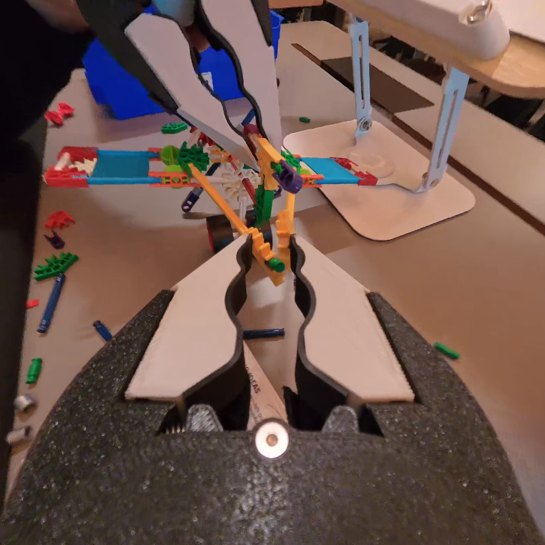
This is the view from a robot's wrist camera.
<question>How far does the camera sit from pixel (284, 64)?
Options: 56 cm | 118 cm</question>
<answer>56 cm</answer>
<question>Between pixel (85, 233) and pixel (131, 360), what's closest to the camera?
Options: pixel (85, 233) | pixel (131, 360)</question>
<answer>pixel (131, 360)</answer>
<question>How far is pixel (350, 61) from me, looking through this camera?
Options: 109 cm | 205 cm | 388 cm | 58 cm</question>
<answer>58 cm</answer>
